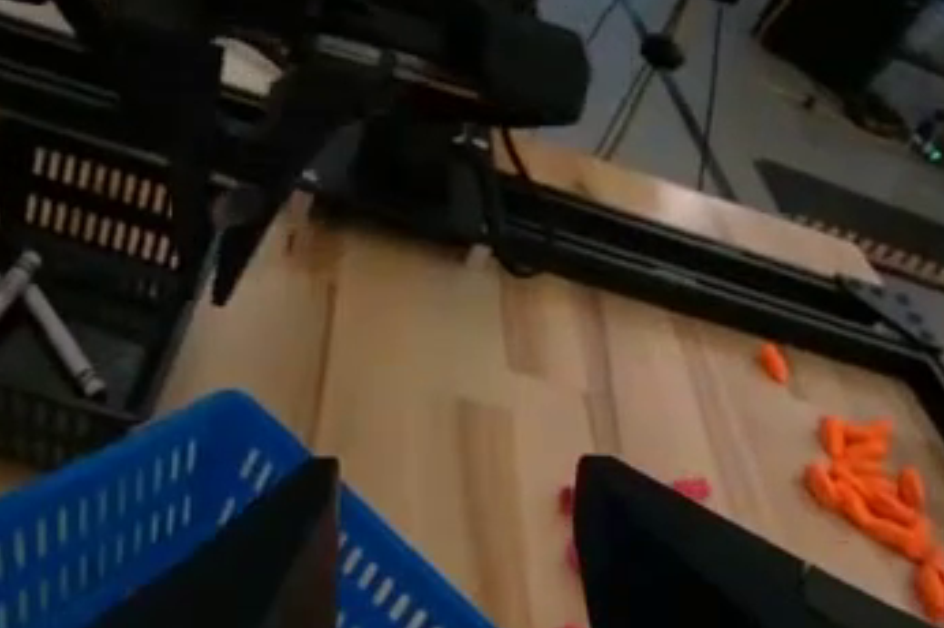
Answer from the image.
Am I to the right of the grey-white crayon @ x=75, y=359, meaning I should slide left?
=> Yep
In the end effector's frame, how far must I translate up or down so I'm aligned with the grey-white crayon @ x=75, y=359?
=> Down: 0.077 m
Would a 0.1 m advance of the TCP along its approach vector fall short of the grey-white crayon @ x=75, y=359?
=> Yep
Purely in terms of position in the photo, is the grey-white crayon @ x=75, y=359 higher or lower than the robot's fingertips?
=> Higher
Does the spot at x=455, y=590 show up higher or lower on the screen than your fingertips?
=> Lower
